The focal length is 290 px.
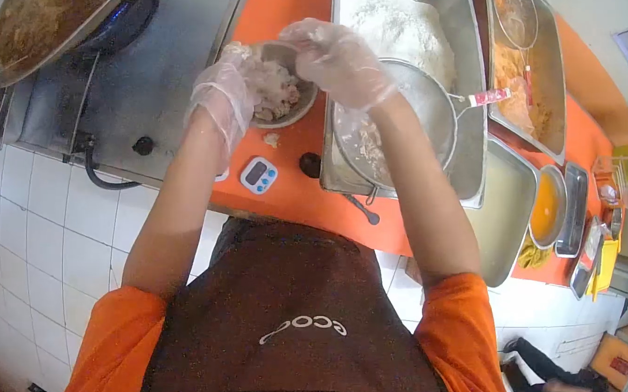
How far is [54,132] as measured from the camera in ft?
1.48

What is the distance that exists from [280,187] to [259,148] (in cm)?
8.9

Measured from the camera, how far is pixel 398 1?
591 millimetres

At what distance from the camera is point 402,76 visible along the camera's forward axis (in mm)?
493

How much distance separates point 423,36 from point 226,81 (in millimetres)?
493

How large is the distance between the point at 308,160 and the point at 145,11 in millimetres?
557

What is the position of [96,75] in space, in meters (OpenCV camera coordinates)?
(-0.495, -0.290, 0.482)

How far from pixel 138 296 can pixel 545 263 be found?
45.33 inches

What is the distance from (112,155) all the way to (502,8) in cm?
119.2

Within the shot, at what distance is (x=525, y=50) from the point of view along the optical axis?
614mm

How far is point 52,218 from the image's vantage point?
1.25 m

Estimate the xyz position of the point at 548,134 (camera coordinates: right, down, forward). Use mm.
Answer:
(713, -183, 630)

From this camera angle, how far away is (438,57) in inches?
22.94

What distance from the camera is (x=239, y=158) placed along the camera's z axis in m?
0.55

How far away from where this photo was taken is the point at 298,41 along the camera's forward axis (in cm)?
30.1

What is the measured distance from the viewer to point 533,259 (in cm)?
73.4

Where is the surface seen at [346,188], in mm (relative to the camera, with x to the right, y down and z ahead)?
(50, -11, 448)
